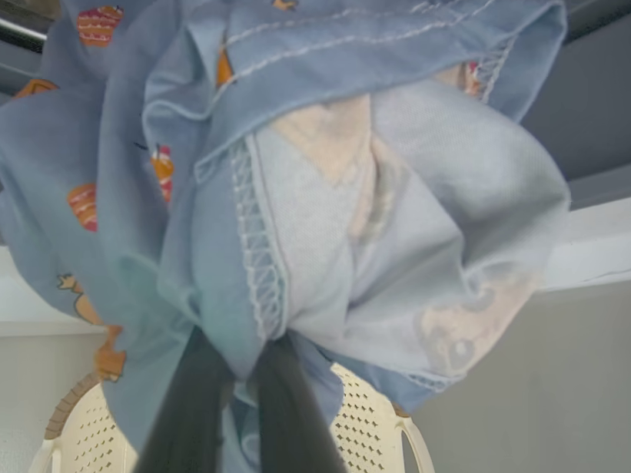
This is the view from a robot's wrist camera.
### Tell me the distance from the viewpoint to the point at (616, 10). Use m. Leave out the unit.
0.271

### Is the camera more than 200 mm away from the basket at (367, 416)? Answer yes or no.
yes

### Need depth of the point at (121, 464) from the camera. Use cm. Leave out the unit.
34.0

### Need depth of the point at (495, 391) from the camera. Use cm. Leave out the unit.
46.9

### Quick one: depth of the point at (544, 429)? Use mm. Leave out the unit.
474

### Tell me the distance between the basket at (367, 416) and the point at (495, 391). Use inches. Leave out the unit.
8.1

